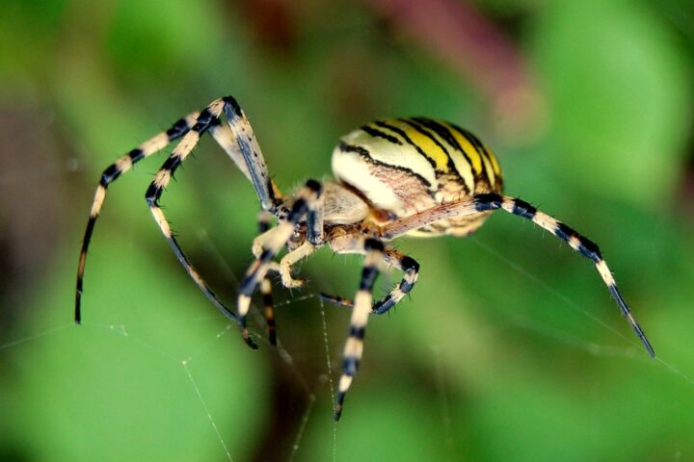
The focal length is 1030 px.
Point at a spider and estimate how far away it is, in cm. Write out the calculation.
Pixel: (345, 212)
Edge pixels: (94, 197), (596, 245)
Size in the image = √((596 − 94)² + (245 − 197)²) = 504 px
Actual size ≈ 3.5 cm
Depth = focal length × actual size / size in the image = 1030 × 3.5 / 504 = 7.2 cm
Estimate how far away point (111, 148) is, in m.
0.09
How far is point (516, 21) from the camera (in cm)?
9.2
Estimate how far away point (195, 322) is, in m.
0.08
